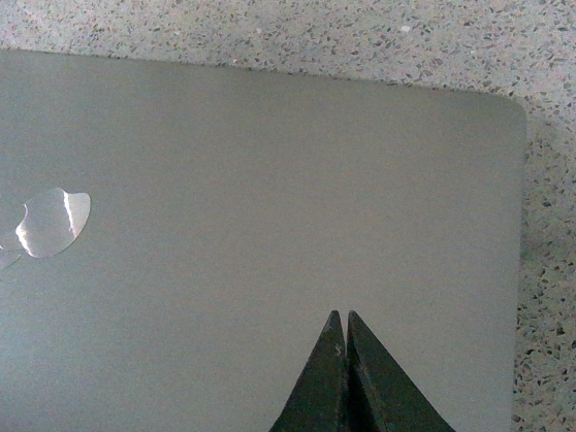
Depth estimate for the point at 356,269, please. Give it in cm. 15.5 cm.
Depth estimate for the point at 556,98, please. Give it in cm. 16.7 cm.
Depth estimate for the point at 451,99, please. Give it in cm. 17.3 cm.
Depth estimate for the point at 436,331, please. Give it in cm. 14.5 cm.
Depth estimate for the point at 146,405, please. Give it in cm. 15.5 cm.
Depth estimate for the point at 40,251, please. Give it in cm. 20.0 cm.
